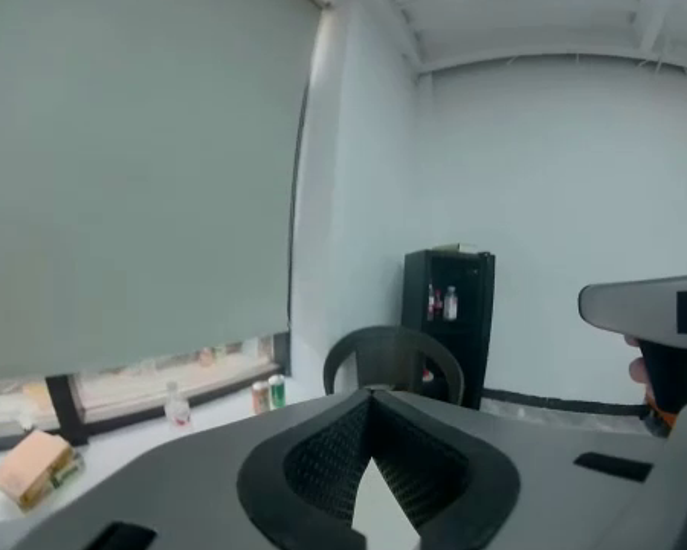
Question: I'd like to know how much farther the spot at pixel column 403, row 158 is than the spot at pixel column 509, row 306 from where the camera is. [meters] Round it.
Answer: 0.2 m

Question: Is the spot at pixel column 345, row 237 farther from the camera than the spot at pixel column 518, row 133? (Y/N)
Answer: N

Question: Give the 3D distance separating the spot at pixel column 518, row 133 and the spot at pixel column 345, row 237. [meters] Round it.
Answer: 1.5 m

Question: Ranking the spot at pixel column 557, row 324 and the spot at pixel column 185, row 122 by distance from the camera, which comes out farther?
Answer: The spot at pixel column 557, row 324

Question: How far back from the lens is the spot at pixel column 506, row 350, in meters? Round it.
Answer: 1.3 m

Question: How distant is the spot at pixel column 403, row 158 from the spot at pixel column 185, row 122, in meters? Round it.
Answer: 1.4 m

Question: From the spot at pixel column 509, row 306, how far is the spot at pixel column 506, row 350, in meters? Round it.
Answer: 0.3 m

